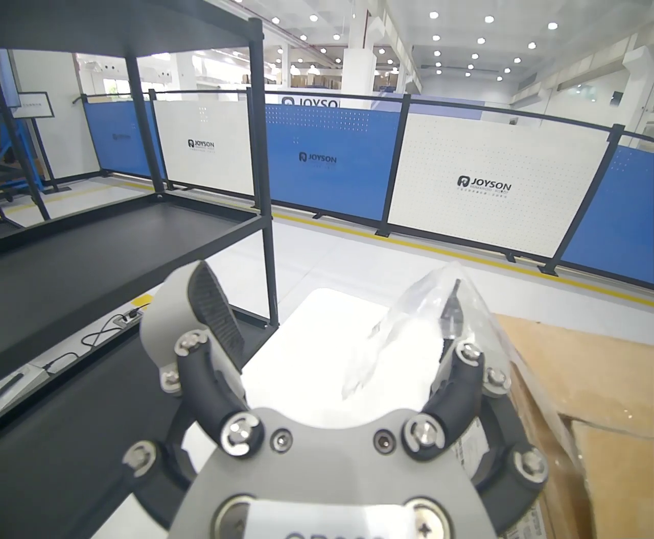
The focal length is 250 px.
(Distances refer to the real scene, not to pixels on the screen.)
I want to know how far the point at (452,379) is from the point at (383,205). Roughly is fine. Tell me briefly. Close to 2.4 metres.
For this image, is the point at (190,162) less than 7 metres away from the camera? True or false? True
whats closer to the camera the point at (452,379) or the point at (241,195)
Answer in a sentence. Pretty sure it's the point at (452,379).
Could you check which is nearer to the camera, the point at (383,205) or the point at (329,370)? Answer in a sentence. The nearer one is the point at (329,370).
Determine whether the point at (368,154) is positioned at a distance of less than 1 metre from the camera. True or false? False
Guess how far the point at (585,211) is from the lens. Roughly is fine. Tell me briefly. 1.8 metres from the camera.
